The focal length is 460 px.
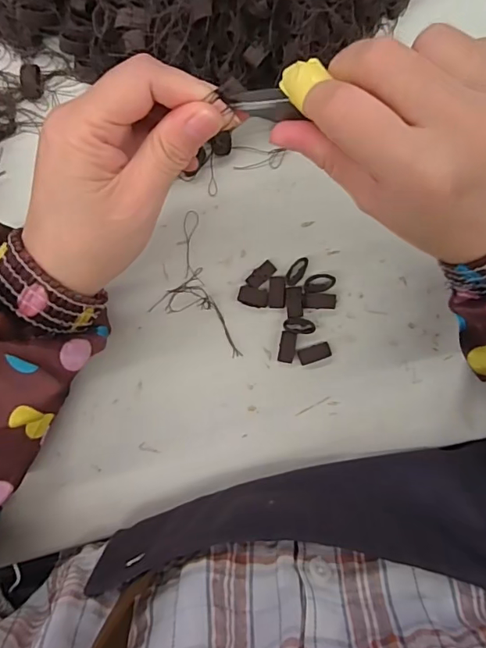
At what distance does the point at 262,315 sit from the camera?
11.88 inches

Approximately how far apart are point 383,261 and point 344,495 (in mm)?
149

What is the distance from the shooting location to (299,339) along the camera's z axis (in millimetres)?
299

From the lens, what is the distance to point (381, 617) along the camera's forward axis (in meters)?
0.224

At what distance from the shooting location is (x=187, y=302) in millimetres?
304

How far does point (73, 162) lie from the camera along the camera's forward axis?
190mm

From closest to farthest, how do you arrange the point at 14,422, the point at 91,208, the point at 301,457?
the point at 91,208, the point at 14,422, the point at 301,457

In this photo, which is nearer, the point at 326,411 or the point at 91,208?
the point at 91,208

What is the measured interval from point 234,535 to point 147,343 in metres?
0.135

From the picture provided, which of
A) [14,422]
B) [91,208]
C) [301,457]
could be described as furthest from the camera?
[301,457]

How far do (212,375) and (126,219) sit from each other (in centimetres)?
13.3

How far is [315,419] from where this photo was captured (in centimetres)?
30.0

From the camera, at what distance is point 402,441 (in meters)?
0.296

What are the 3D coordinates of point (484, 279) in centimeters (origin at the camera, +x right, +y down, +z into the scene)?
(11.2, -2.1, 20.7)

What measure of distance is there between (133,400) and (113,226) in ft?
0.454

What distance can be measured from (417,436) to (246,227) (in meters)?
0.177

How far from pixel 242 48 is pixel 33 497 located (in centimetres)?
30.8

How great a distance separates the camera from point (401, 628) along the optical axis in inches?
8.42

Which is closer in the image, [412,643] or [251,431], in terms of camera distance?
[412,643]

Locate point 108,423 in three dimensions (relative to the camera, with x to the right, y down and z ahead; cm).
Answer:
(-8.8, 6.5, 30.6)

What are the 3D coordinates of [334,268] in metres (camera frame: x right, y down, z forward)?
(0.061, -0.036, 0.299)

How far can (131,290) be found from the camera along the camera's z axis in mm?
306

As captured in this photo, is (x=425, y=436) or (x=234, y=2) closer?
(x=234, y=2)
